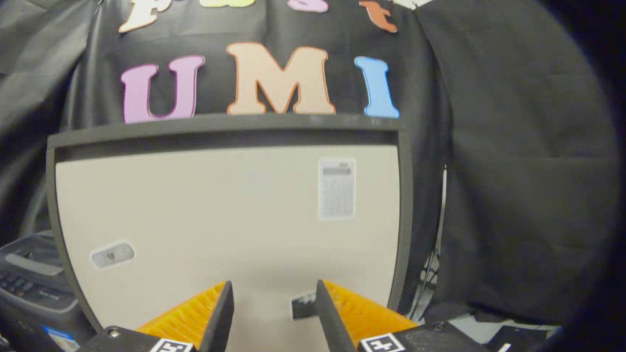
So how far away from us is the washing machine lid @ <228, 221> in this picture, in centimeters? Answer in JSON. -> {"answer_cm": 18.1}
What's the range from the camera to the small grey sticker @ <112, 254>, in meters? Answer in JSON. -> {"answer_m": 0.144}
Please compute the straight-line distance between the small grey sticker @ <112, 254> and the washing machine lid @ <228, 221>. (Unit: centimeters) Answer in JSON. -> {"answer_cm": 11.9}
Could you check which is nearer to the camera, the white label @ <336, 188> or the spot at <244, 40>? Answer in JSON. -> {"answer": "white label @ <336, 188>"}
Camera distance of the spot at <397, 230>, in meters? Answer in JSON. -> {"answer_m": 0.237}
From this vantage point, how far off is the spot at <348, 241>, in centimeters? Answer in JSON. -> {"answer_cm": 21.6}
